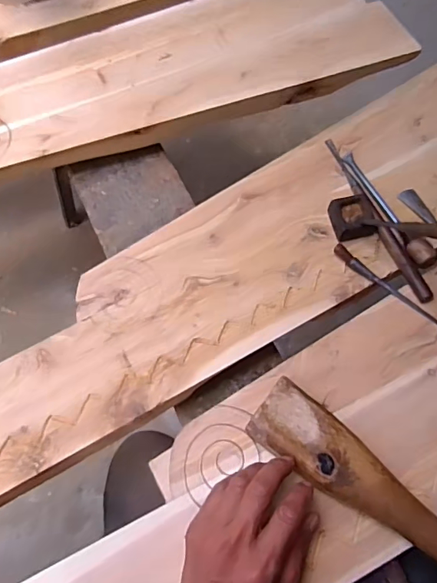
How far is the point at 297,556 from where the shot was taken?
0.394m

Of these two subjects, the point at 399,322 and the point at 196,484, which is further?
the point at 399,322

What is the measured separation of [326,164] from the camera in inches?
24.47

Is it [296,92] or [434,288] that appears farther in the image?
[296,92]

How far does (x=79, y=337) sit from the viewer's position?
0.534 metres

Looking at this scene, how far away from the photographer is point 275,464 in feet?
1.343

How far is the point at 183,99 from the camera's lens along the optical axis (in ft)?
2.200

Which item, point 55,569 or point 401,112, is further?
point 401,112

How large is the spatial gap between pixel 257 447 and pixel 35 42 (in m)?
0.688

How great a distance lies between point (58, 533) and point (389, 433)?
839 mm

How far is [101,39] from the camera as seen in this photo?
72.7cm

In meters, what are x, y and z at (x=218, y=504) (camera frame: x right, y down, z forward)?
(0.000, 0.181, 0.398)

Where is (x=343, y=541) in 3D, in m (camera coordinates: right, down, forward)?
(0.118, 0.235, 0.441)

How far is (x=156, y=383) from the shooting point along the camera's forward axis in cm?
51.3

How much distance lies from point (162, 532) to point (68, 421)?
0.149 m

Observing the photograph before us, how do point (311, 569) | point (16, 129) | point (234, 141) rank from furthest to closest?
point (234, 141), point (16, 129), point (311, 569)

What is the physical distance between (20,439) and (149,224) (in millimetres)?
324

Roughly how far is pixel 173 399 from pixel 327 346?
182mm

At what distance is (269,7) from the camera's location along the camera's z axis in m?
0.749

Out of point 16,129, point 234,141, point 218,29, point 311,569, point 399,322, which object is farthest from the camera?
point 234,141

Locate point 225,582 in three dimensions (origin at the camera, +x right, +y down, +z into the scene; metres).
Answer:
(0.006, 0.223, 0.361)

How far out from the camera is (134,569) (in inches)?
17.23

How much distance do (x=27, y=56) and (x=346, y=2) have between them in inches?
20.57
